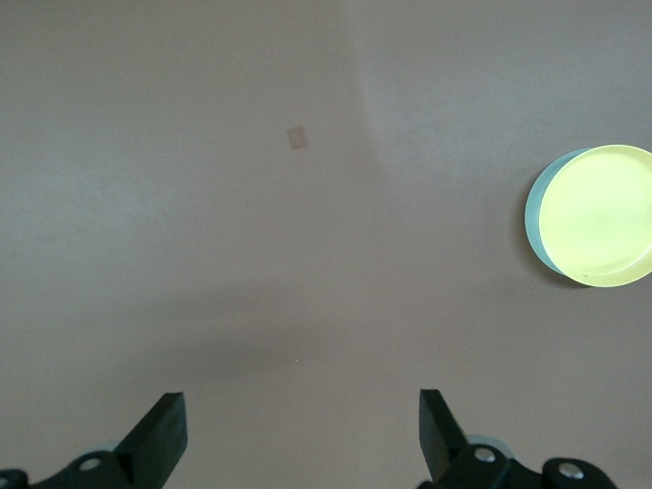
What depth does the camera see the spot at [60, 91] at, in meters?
I'd estimate 0.543 m.
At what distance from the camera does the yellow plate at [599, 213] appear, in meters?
Close to 0.535 m.
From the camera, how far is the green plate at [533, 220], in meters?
Estimated at 0.531 m.
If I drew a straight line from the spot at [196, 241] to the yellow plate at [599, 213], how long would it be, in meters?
Best guess: 0.562 m.
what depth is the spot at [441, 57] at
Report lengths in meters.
The spot at [441, 57] sits about 0.525 m away.
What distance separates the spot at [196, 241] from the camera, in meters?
0.564 m or so.
